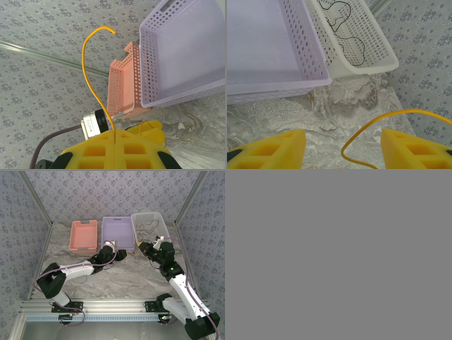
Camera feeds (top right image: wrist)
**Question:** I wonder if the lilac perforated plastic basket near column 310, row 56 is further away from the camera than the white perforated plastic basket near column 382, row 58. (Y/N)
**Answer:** N

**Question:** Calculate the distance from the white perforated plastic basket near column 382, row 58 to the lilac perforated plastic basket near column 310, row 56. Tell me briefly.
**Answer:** Straight line: 26.2 cm.

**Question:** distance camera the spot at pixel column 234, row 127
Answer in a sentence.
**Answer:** That's 18.9 cm.

